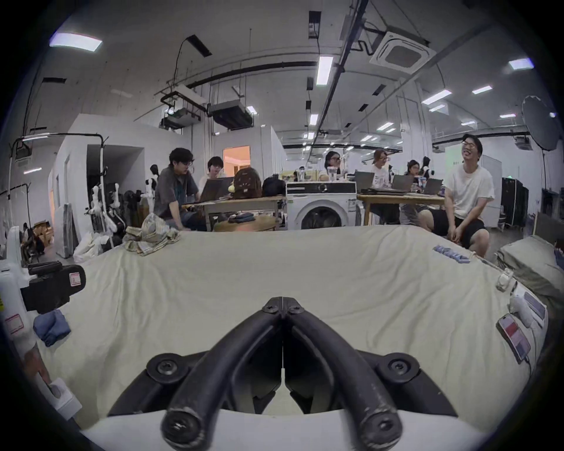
Input: Estimate the distance from the camera to the spot at pixel <194, 104>. Reply in plain English.
Output: Maybe 375cm.
Input: From where the camera sits, does the spot at pixel <215, 324> lie nearer than the spot at pixel <214, 126>?
Output: Yes.
Input: Check if the spot at pixel <265, 117> is closer to camera than the spot at pixel <226, 208>.
Output: No.
